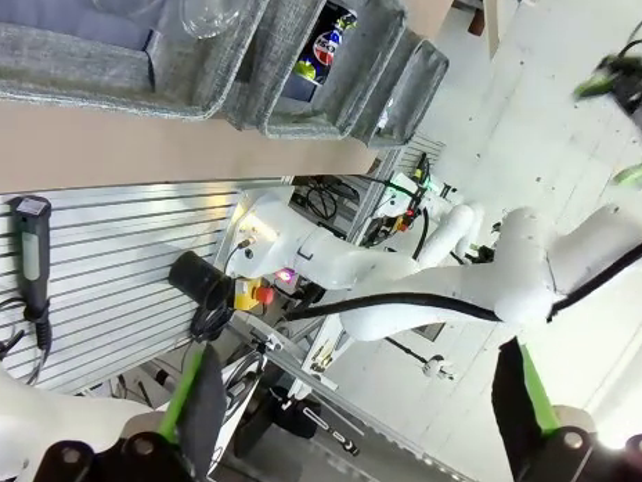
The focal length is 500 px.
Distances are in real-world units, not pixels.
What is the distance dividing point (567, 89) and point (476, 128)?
761 millimetres

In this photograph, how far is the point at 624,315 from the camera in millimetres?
3256

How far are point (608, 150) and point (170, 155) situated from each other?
351.3cm

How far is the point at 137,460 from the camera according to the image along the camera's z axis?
95 millimetres

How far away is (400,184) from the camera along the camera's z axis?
218.6cm

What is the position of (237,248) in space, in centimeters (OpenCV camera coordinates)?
(-17.8, 1.7, 105.6)

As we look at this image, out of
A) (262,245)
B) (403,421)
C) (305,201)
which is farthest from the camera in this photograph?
(403,421)

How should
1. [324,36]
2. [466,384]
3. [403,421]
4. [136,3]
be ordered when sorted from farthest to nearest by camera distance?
[403,421], [466,384], [324,36], [136,3]

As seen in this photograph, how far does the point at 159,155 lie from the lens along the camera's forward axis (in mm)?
522

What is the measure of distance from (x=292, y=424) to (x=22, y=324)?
329.4 centimetres

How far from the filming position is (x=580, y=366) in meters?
3.492

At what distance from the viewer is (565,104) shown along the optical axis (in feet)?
10.717

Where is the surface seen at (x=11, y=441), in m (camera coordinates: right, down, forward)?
(-0.239, 0.155, 0.314)

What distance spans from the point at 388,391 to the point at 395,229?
2.219 meters

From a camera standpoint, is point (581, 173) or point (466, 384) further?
point (466, 384)

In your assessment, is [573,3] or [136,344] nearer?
[136,344]

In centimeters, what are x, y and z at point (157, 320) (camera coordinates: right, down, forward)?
(-34.1, 16.6, 99.9)

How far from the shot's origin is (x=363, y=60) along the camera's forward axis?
731 millimetres

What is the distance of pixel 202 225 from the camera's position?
3.177ft

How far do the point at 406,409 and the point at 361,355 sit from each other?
626 mm

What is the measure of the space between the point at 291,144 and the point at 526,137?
10.299 ft

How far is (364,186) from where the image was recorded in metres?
2.177
